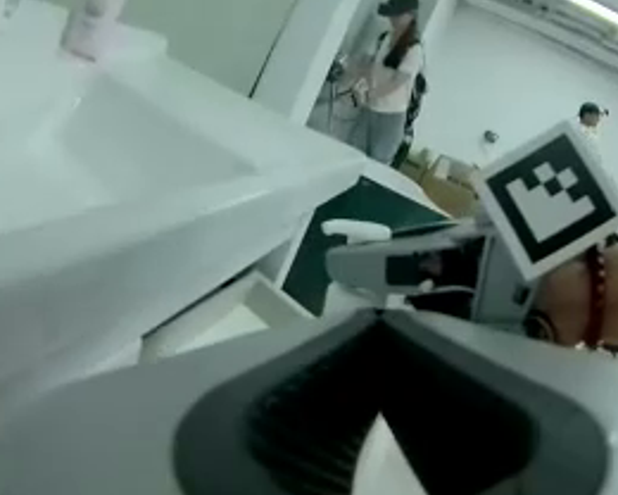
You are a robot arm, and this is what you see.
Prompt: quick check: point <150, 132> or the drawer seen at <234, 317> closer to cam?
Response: point <150, 132>

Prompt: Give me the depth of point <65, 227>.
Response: about 0.144 m

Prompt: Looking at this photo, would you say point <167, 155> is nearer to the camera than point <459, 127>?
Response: yep

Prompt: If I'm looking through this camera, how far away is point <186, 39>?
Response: about 0.946 m

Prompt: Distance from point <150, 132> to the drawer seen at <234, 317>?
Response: about 0.292 m

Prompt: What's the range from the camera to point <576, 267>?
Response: about 0.172 m

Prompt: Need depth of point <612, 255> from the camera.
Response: about 0.167 m

